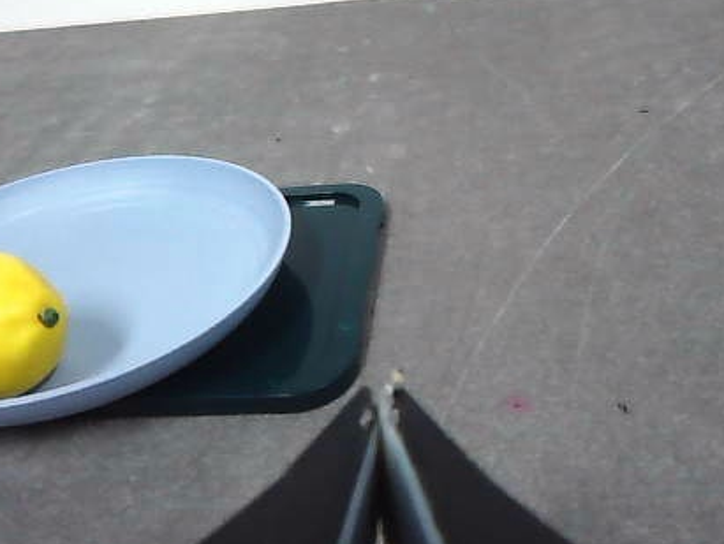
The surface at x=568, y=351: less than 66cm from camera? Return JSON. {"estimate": true}
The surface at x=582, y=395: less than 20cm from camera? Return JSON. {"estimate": false}
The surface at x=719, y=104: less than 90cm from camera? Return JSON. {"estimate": true}
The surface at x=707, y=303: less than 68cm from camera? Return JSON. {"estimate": true}
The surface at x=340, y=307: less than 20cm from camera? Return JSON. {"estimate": false}
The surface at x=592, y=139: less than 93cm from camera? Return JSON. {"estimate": true}
